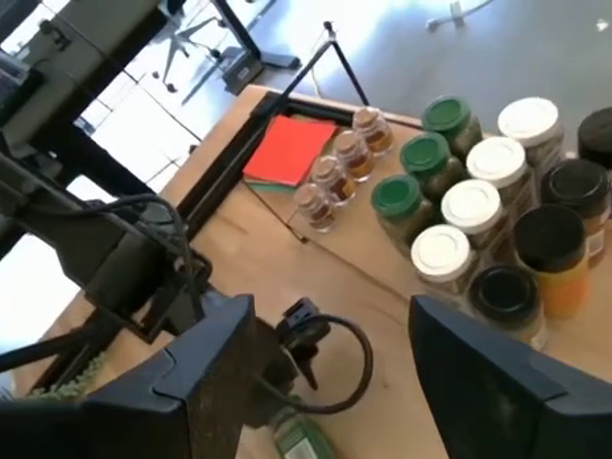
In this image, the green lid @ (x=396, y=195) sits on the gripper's right.
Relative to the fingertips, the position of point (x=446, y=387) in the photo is lower.
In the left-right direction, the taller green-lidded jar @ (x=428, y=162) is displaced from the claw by 11 cm right.
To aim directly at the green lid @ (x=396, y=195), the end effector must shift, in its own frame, down.
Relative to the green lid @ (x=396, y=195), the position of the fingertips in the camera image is lower.
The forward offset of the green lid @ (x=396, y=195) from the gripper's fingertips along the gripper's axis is 28 cm.
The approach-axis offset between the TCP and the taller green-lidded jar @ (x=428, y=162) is 29 cm.
